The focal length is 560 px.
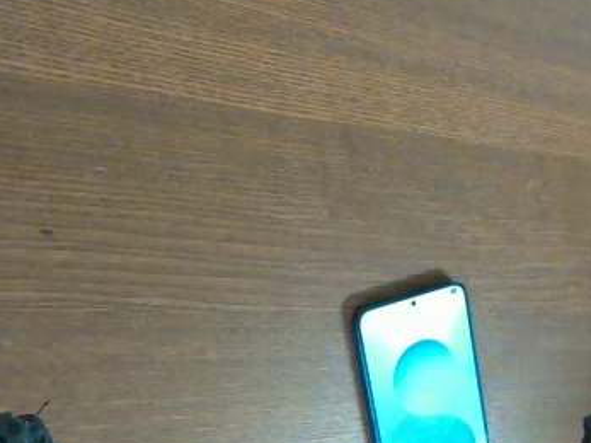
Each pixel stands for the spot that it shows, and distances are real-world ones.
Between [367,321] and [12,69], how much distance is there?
209 millimetres

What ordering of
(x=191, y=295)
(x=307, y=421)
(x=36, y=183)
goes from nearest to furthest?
1. (x=36, y=183)
2. (x=191, y=295)
3. (x=307, y=421)

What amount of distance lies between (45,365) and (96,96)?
4.93 inches

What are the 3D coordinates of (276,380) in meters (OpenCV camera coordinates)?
(-0.010, 0.085, 0.292)

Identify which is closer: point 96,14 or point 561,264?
point 96,14

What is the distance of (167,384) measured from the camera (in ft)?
0.89

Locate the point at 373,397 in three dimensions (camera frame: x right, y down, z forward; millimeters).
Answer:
(44, 99, 302)

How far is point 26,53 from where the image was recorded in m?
0.25

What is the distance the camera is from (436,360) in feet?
1.03

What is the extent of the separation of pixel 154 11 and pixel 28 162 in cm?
9.3

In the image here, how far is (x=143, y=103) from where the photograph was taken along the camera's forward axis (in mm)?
271

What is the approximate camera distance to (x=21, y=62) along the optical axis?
253mm

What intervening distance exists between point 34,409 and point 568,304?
32.8 cm

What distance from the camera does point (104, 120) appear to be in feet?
0.87

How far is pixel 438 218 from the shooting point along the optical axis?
330 mm

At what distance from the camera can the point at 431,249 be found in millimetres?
328

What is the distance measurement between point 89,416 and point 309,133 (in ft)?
0.58

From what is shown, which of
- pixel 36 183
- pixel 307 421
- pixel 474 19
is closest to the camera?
pixel 36 183

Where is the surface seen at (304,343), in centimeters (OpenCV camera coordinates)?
(0.5, 6.6, 29.8)

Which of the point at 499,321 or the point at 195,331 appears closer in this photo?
the point at 195,331

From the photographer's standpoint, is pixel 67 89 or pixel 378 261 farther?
pixel 378 261

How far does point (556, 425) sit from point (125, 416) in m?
0.28

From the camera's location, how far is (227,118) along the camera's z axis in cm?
28.5
